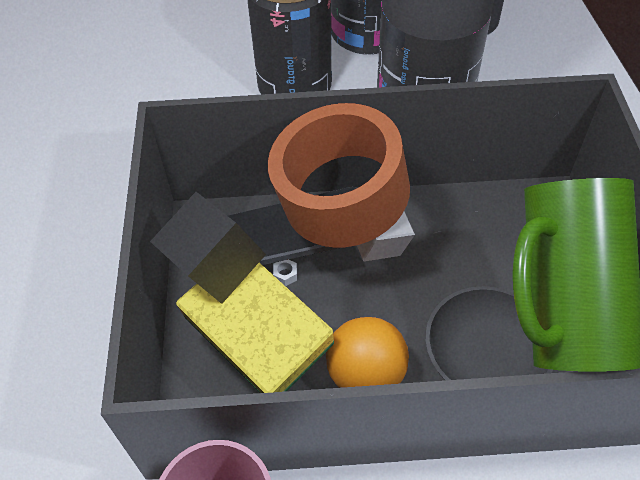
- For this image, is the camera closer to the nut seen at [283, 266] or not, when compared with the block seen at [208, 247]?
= No
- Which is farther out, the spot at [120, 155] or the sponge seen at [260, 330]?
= spot at [120, 155]
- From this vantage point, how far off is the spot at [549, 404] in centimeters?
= 44.4
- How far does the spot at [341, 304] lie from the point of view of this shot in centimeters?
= 58.8
